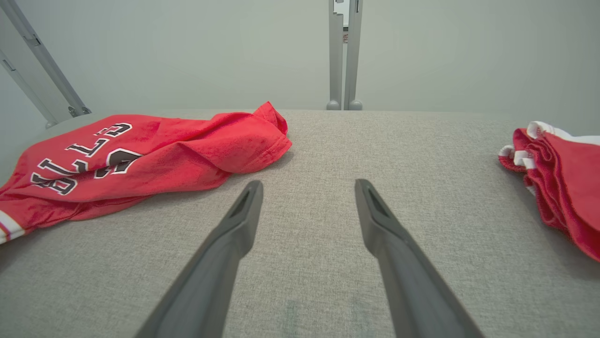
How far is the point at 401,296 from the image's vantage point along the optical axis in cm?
6.2

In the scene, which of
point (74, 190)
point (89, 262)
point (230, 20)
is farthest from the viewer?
point (230, 20)

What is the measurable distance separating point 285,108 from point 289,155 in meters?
0.497

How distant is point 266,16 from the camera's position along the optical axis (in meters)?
0.598

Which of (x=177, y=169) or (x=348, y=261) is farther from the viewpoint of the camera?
(x=177, y=169)

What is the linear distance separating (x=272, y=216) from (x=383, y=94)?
59.3 cm

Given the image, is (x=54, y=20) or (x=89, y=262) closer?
(x=89, y=262)

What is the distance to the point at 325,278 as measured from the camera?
0.603 ft

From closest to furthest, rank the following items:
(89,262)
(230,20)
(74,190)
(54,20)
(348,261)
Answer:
(348,261) → (89,262) → (74,190) → (230,20) → (54,20)

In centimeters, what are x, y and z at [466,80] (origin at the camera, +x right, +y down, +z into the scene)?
(45.1, -23.8, 61.3)

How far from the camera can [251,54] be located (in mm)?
668

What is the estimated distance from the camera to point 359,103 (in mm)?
710

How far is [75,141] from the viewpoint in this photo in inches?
10.99

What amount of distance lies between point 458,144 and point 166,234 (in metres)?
0.363

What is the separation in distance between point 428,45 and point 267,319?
2.252 ft

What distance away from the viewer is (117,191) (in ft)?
0.744

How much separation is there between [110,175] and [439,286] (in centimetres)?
29.1

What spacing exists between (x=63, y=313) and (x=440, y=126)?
48.0cm

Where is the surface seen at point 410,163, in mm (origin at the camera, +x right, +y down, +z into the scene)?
(133, -5, 276)

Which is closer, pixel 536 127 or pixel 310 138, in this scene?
pixel 536 127

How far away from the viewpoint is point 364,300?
0.171 metres

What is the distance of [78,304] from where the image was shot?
0.186 metres

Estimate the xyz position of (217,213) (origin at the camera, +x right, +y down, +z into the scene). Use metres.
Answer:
(-0.085, 0.047, 0.239)
